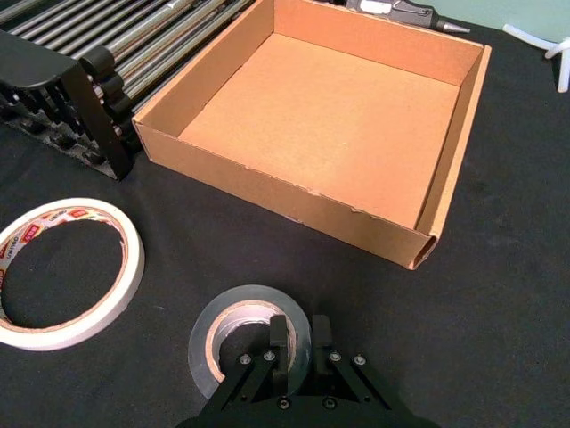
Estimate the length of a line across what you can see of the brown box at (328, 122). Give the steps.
True size ≈ 20.1 cm
Opposite edges: (174, 77), (461, 161)
Size in the image = √((461 - 174)² + (161 - 77)²) = 299 px
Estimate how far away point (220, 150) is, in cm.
26.3
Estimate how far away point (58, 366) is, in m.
0.179
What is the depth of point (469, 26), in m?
0.367
